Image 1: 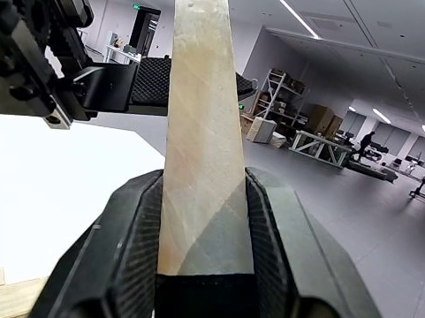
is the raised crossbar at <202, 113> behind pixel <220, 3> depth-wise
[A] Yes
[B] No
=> [B] No
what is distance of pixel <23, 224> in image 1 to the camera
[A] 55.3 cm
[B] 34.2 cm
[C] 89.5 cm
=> [B] 34.2 cm
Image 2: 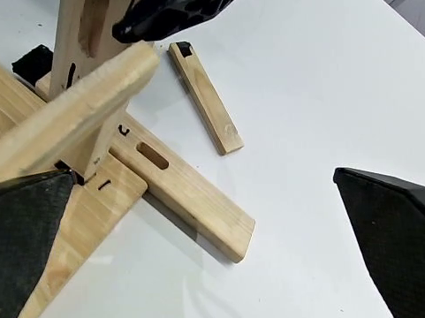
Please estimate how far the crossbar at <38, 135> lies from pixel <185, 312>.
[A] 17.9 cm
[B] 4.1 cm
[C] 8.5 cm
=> [A] 17.9 cm
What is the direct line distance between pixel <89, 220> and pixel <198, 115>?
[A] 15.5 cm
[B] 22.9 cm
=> [A] 15.5 cm
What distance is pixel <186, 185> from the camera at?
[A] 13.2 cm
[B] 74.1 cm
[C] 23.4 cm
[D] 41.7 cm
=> [C] 23.4 cm
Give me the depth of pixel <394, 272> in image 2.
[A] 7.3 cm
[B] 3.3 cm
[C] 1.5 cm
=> [A] 7.3 cm
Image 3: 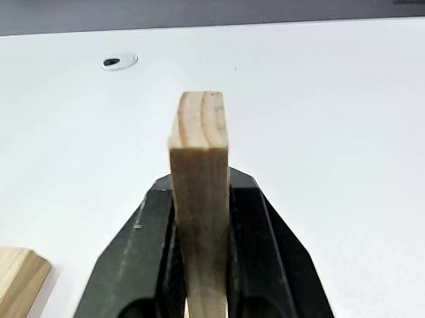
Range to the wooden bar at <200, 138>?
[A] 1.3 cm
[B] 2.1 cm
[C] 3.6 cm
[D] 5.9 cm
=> [D] 5.9 cm
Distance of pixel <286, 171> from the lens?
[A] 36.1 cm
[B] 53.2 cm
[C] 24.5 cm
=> [C] 24.5 cm
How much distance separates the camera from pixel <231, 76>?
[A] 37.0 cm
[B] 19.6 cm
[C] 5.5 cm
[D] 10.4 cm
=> [A] 37.0 cm
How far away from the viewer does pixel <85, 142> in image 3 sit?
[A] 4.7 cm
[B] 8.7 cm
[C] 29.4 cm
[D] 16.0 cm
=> [C] 29.4 cm
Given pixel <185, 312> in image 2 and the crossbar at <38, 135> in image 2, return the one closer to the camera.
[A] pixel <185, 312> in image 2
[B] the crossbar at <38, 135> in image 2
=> [B] the crossbar at <38, 135> in image 2
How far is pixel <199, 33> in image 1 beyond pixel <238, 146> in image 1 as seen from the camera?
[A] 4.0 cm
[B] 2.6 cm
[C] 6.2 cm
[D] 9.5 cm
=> [B] 2.6 cm
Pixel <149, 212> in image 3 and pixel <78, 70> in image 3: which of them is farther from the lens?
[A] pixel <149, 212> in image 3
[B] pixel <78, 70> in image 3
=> [B] pixel <78, 70> in image 3
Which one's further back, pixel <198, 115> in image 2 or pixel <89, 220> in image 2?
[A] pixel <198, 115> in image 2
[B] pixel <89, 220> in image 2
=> [A] pixel <198, 115> in image 2
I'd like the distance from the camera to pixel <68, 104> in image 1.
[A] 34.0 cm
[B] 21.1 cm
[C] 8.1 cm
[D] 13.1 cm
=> [D] 13.1 cm
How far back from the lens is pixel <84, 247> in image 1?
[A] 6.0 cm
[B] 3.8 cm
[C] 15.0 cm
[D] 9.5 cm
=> [A] 6.0 cm
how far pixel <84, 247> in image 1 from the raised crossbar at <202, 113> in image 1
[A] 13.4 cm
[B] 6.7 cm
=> [B] 6.7 cm
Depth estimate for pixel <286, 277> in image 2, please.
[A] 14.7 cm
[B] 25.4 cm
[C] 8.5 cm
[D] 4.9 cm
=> [B] 25.4 cm
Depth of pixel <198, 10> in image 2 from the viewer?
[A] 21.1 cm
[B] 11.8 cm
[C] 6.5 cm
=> [B] 11.8 cm
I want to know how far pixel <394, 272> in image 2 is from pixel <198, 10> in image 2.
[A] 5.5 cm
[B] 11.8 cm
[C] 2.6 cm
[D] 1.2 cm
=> [B] 11.8 cm
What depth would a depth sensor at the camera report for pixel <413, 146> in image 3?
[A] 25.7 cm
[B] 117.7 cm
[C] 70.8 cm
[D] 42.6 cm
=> [A] 25.7 cm
